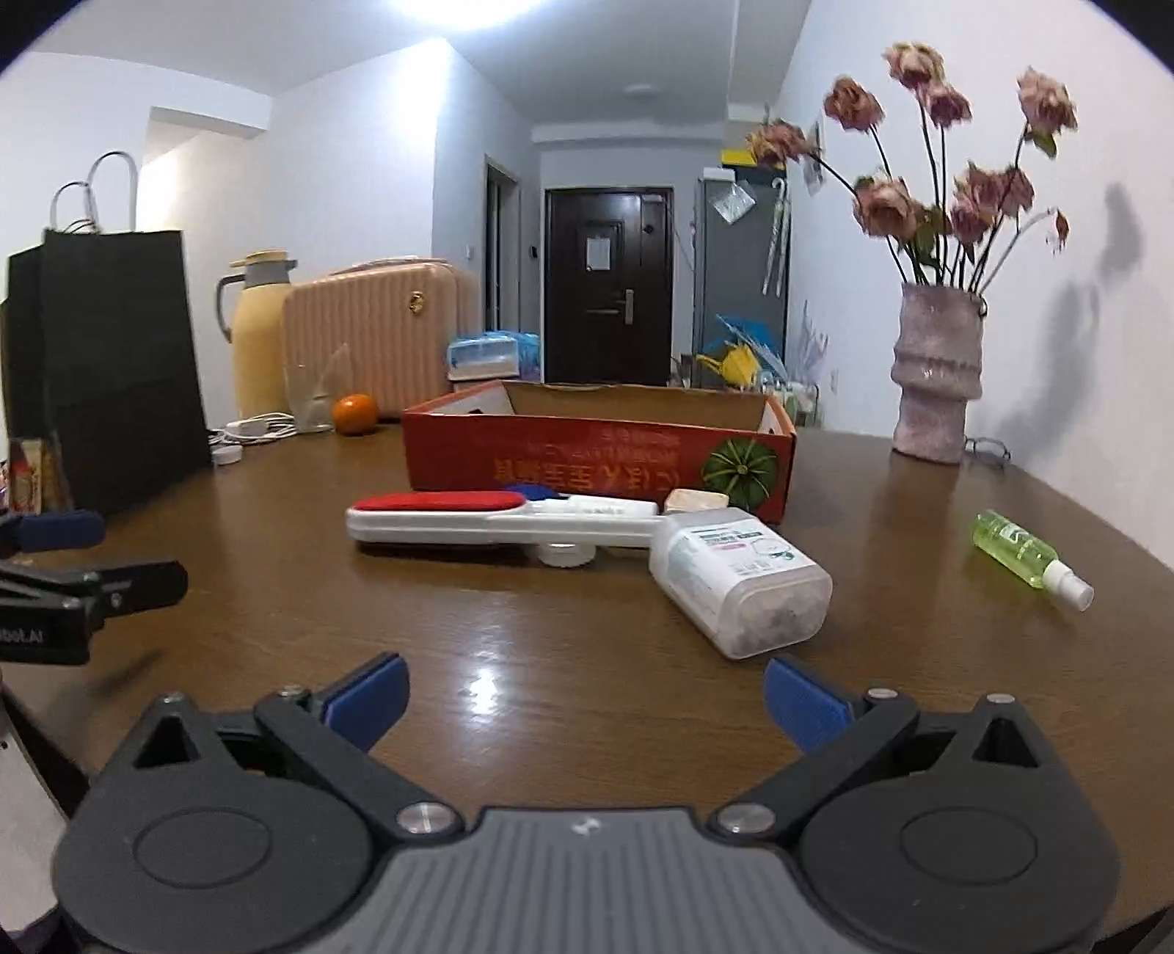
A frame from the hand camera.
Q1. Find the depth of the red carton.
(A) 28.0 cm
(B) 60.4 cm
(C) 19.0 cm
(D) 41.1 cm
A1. (D) 41.1 cm

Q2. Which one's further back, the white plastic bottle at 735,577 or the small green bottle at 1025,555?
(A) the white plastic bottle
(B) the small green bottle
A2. (B) the small green bottle

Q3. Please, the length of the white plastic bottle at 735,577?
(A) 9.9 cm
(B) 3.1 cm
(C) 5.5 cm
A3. (A) 9.9 cm

